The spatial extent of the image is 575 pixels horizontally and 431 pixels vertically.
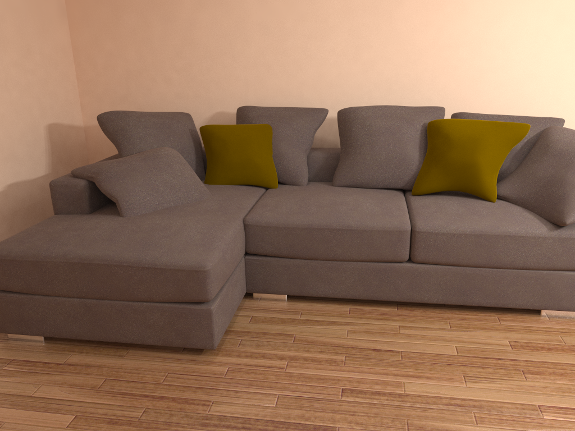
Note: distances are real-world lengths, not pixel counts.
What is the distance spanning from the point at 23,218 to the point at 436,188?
3.04 meters

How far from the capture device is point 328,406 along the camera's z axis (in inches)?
87.1

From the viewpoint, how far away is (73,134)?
173 inches

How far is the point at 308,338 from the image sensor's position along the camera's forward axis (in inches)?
108

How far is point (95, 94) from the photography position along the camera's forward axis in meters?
4.44

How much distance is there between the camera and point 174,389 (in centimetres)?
235

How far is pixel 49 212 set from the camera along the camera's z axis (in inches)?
161

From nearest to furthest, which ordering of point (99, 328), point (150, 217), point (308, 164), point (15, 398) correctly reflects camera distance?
point (15, 398) < point (99, 328) < point (150, 217) < point (308, 164)

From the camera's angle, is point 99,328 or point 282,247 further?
point 282,247

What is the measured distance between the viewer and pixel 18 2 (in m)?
3.67

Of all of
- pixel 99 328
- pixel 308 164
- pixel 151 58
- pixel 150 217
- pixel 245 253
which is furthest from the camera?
pixel 151 58

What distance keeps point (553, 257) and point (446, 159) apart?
0.88 meters

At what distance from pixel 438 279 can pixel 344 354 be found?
76cm

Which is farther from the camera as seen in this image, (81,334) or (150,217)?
(150,217)

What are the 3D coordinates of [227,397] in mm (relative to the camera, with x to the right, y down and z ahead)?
(-274, 836, 2284)

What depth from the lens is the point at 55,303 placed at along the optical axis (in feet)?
8.62

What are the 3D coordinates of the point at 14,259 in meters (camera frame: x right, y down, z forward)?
(-1.41, 0.23, 2.58)

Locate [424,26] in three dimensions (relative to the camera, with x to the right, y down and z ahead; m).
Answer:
(1.05, -1.45, 3.83)

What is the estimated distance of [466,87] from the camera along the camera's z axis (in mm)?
3914

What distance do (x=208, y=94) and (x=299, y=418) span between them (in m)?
2.95

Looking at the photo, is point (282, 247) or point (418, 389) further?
point (282, 247)

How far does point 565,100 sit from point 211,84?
2816 mm

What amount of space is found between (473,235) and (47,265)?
229 cm
